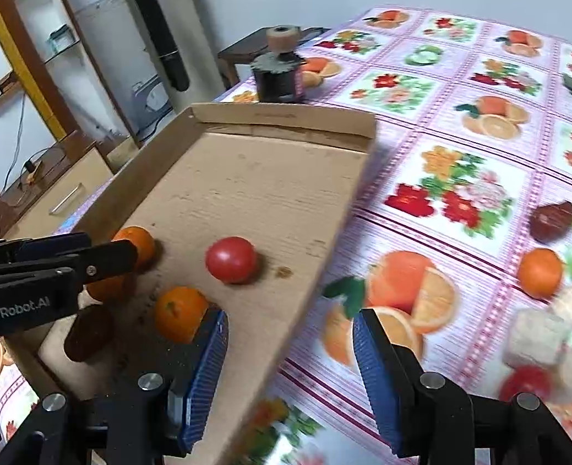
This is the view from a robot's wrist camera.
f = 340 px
Relative to the camera, the spot at pixel (488, 245) sits at a depth of 0.204 meters.
Of the pair the spot at pixel (113, 61) and the spot at pixel (501, 142), the one farther out is the spot at pixel (113, 61).
The distance between the lens and the spot at pixel (192, 361) is 0.086 meters.
Depth comparison of the spot at pixel (287, 205) and the spot at pixel (207, 17): the farther is the spot at pixel (207, 17).
The camera is separated from the spot at pixel (191, 33) by 1.651 meters.
The segment joining the spot at pixel (192, 361) and the spot at pixel (191, 33) has a length of 2.020 meters.
From the spot at pixel (488, 245) to the spot at pixel (501, 142) it is 0.124 meters.
